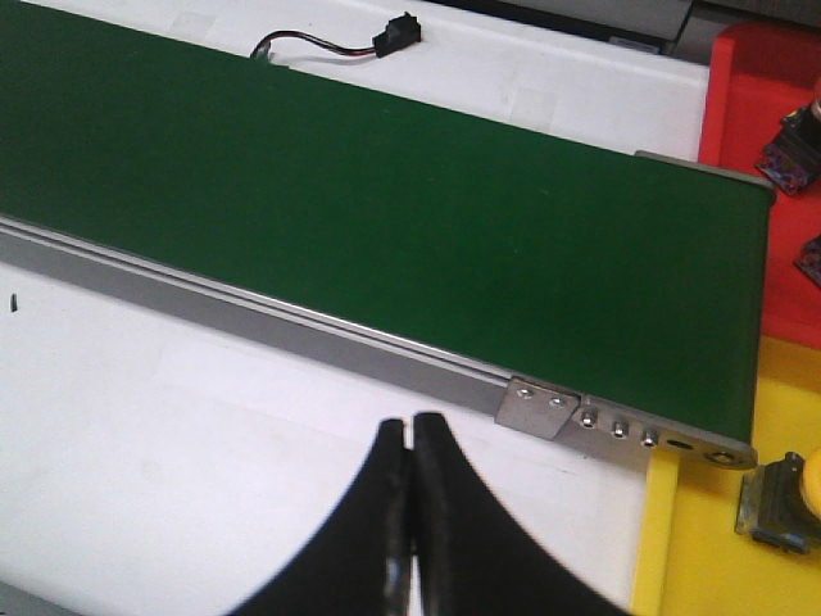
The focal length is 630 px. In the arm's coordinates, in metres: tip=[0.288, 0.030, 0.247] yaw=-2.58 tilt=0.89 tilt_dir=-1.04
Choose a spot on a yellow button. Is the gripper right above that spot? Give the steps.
Yellow button: pixel (811, 478)
Going straight down, the gripper lands at: (412, 579)
Gap right in the picture ≈ 0.169 m
Gap up in the picture ≈ 0.036 m
Picture right, in the arm's axes = (cos(yaw), sin(yaw)) = (cos(-2.58), sin(-2.58)) = (-0.846, -0.533)
Picture up, in the arm's axes = (-sin(yaw), cos(yaw)) = (0.533, -0.846)
Move = gap right · picture right + gap up · picture up = 0.169 · (-0.846, -0.533) + 0.036 · (0.533, -0.846) = (-0.124, -0.121) m
Goal = tip + move = (0.288, 0.030) + (-0.124, -0.121) = (0.164, -0.091) m
Distance to move = √((-0.124)² + (-0.121)²) = 0.173 m
Lined up (within 0.02 m)? 0.173 ≥ 0.02, so no
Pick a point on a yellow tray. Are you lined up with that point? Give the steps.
Yellow tray: pixel (697, 567)
Going straight down, the gripper lands at: (412, 579)
Gap right in the picture ≈ 0.144 m
Gap up in the picture ≈ 0.011 m
Picture right, in the arm's axes = (cos(yaw), sin(yaw)) = (cos(-2.58), sin(-2.58)) = (-0.846, -0.533)
Picture up, in the arm's axes = (-sin(yaw), cos(yaw)) = (0.533, -0.846)
Move = gap right · picture right + gap up · picture up = 0.144 · (-0.846, -0.533) + 0.011 · (0.533, -0.846) = (-0.116, -0.086) m
Goal = tip + move = (0.288, 0.030) + (-0.116, -0.086) = (0.172, -0.056) m
Distance to move = √((-0.116)² + (-0.086)²) = 0.144 m
Lined up (within 0.02 m)? 0.144 ≥ 0.02, so no
